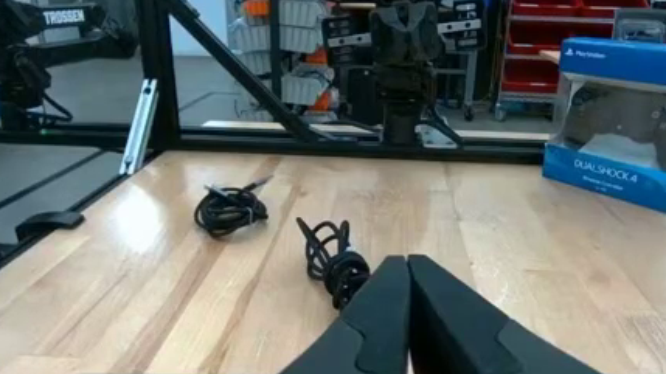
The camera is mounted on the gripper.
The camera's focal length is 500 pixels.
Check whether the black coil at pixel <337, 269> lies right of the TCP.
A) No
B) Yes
A) No
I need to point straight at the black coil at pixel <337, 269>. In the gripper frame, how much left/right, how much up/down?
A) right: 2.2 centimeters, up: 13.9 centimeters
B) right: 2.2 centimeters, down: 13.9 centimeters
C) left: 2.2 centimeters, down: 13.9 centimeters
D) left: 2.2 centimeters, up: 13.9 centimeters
C) left: 2.2 centimeters, down: 13.9 centimeters
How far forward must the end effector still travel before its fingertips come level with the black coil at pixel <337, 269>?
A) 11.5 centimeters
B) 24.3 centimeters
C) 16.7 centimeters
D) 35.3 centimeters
B) 24.3 centimeters
